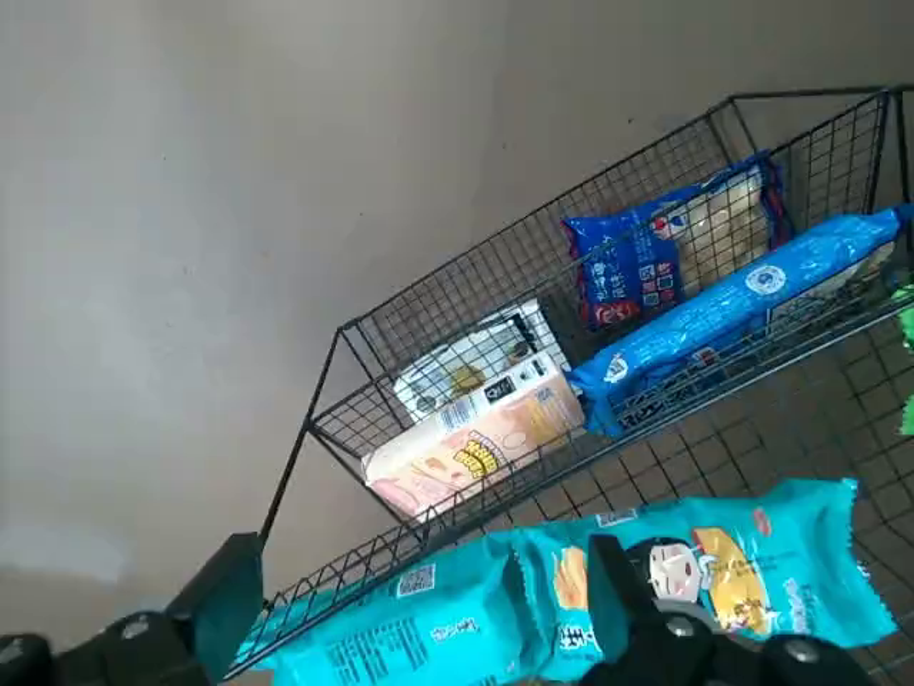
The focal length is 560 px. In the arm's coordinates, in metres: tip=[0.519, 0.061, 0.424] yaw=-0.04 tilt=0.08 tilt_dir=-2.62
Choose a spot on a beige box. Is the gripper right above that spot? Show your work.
Beige box: pixel (524, 408)
Going straight down, the gripper lands at: (478, 343)
Gap right in the image ~ 0.036 m
Gap up in the image ~ -0.024 m
Image right, in the arm's axes = (cos(yaw), sin(yaw)) = (cos(-0.04), sin(-0.04)) = (0.999, -0.040)
Image up, in the arm's axes = (-sin(yaw), cos(yaw)) = (0.040, 0.999)
Move = gap right * image right + gap up * image up = 0.036 * (0.999, -0.040) + (-0.024) * (0.040, 0.999) = (0.035, -0.025) m
Target = tip + move = (0.519, 0.061) + (0.035, -0.025) = (0.554, 0.036) m
Length of the move = sqrt(0.035**2 + (-0.025)**2) = 0.043 m
Lined up (within 0.02 m)? 0.043 >= 0.02, so no
